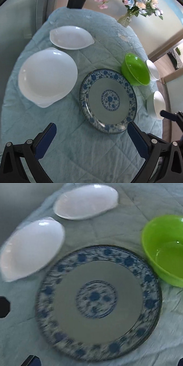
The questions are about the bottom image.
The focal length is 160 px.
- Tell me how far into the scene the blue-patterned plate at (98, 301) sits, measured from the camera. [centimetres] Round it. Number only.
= 23
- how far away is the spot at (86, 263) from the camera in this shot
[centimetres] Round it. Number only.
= 27
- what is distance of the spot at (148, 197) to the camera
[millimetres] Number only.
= 343
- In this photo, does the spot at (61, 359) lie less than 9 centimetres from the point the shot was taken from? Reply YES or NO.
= NO
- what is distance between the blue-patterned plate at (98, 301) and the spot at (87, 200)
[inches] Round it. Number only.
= 10
